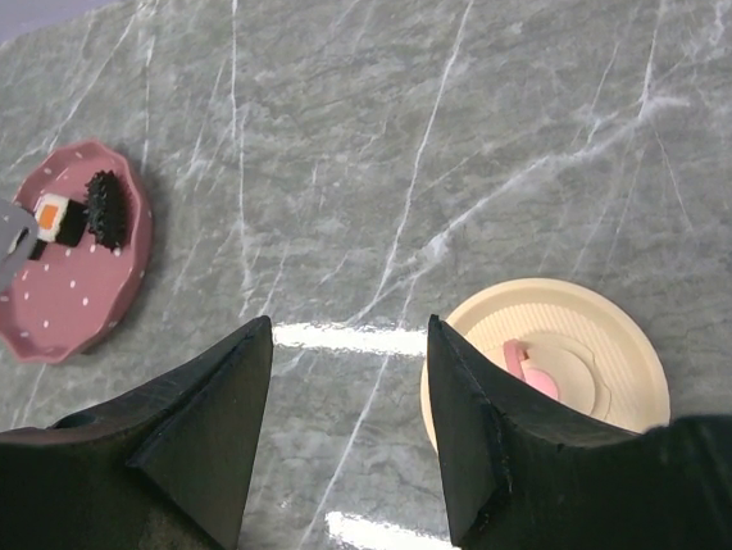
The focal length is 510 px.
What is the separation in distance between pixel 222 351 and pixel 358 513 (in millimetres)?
215

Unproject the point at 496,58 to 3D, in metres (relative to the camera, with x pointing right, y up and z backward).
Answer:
(0.081, 0.135, -0.310)

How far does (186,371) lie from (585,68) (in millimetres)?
281

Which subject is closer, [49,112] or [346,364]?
[346,364]

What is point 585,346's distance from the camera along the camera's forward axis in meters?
0.244

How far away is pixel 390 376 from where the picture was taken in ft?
0.979

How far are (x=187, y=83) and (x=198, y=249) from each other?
15.4cm

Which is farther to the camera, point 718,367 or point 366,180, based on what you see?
point 366,180

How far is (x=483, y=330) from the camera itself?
0.880ft

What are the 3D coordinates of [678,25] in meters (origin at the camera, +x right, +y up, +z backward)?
(0.169, 0.135, -0.268)

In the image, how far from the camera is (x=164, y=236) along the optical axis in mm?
405

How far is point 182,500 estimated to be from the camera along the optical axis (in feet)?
0.259

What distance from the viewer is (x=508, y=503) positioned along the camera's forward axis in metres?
0.065

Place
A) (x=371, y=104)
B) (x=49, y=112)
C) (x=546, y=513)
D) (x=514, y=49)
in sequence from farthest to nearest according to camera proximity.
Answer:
(x=49, y=112)
(x=371, y=104)
(x=514, y=49)
(x=546, y=513)

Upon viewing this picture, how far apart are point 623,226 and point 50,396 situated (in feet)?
1.491

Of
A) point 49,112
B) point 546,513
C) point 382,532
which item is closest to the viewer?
point 546,513

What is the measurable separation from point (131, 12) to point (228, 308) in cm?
34.1

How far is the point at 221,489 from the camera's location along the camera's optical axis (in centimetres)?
9.9

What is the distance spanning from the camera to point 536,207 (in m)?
0.281

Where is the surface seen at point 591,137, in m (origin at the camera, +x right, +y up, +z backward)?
(0.124, 0.076, -0.276)

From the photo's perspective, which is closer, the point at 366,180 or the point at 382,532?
the point at 382,532

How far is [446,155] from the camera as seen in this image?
12.27 inches

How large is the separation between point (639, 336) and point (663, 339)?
0.075 feet
